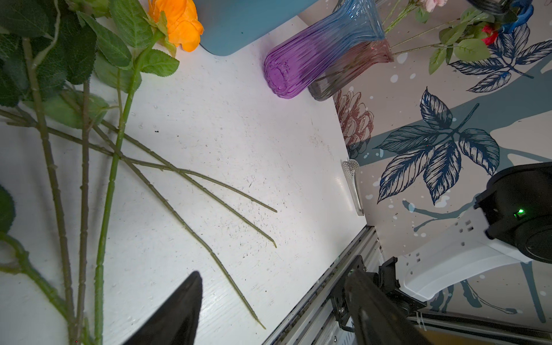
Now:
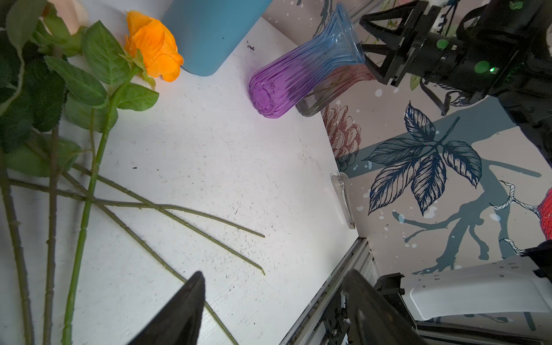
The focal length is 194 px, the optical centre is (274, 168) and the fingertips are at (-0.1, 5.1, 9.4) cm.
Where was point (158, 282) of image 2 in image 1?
[178, 240]
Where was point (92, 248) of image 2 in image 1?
[119, 201]
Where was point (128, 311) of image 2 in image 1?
[151, 263]
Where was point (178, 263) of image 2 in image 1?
[197, 225]
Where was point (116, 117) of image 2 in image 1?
[140, 80]
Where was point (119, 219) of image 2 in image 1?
[144, 176]
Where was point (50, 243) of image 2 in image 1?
[84, 188]
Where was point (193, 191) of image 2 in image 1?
[210, 160]
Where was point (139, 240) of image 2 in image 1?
[162, 198]
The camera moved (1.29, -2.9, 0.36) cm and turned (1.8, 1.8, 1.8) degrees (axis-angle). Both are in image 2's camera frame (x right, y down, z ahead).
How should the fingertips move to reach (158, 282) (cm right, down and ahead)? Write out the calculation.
Same point in image 1: (178, 240)
Lens distortion: small, but non-square pixels can throw off triangulation
Estimated depth ≈ 21.2 cm
Right of the camera ≈ -12.7 cm
Down from the camera ≈ 11.7 cm
Offset = (right, down, depth) - fingertips = (-12.7, 11.7, 21.2) - (-0.1, 5.1, 9.4) = (-12.6, 6.6, 11.8) cm
Would closing now pinch that exact spot? no
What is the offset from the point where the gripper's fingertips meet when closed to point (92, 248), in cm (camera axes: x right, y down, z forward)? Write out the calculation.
Same point in image 1: (119, 201)
Lens distortion: small, but non-square pixels can throw off triangulation
Estimated depth ≈ 18.1 cm
Right of the camera ≈ -17.0 cm
Down from the camera ≈ 7.0 cm
Offset = (right, down, depth) - fingertips = (-17.0, 7.0, 18.1) - (-0.1, 5.1, 9.4) = (-16.9, 1.9, 8.7) cm
Would closing now pinch that exact spot? no
